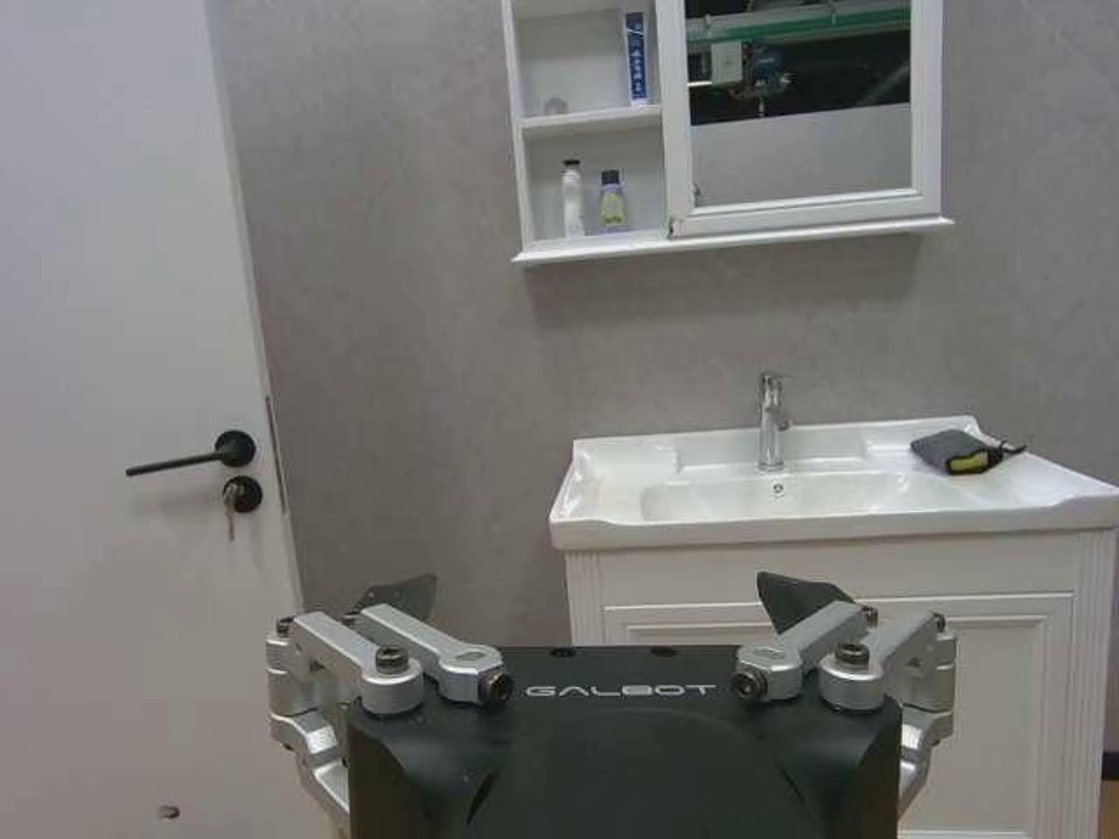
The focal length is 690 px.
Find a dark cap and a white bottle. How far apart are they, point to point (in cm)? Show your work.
Dark cap: at (611, 179), depth ~ 130.2 cm
White bottle: at (574, 200), depth ~ 130.5 cm
Gap in the image plane ~ 8.0 cm
Depth gap = 130.5 - 130.2 = 0.3 cm
Distance = sqrt(gap in the image plane**2 + depth gap**2) = sqrt(8.0**2 + 0.3**2) = 8.0 cm
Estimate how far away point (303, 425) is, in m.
1.505
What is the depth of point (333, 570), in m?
1.554
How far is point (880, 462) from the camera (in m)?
1.323
